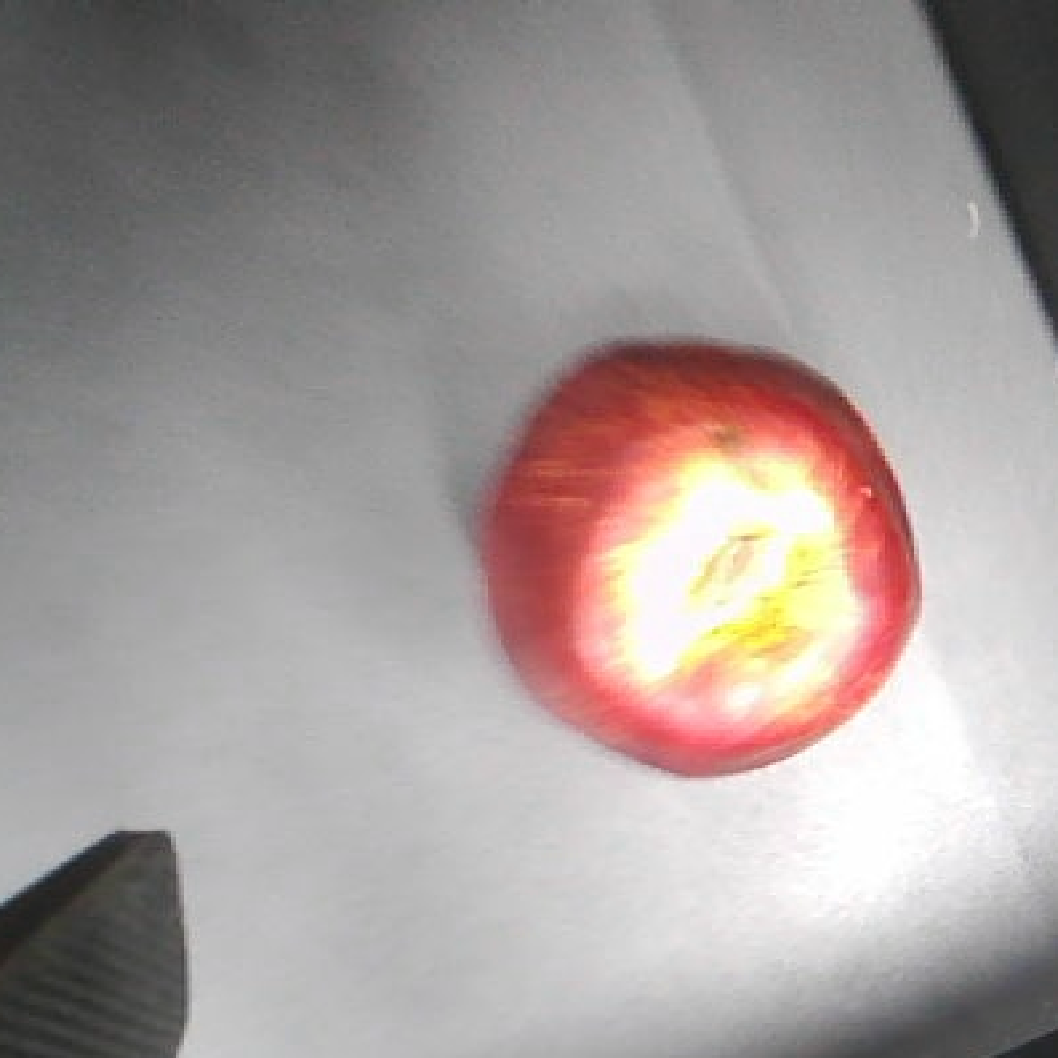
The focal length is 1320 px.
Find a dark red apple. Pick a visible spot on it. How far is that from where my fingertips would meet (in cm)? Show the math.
Where the fingertips would meet: at (672, 930), depth ≈ 12.0 cm
Dark red apple: at (702, 560), depth ≈ 18.7 cm
Forward = object depth - fingertip depth = 18.7 - 12.0 = 6.7 cm
Right of the fingertips ≈ 0.4 cm
Down from the fingertips ≈ -3.6 cm
Total distance = sqrt(forward^2 + right^2 + down^2) = sqrt(6.7^2 + 0.4^2 + (-3.6)^2) = 7.6 cm
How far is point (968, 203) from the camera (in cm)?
23.7
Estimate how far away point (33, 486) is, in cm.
24.5
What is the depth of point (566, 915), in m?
0.265
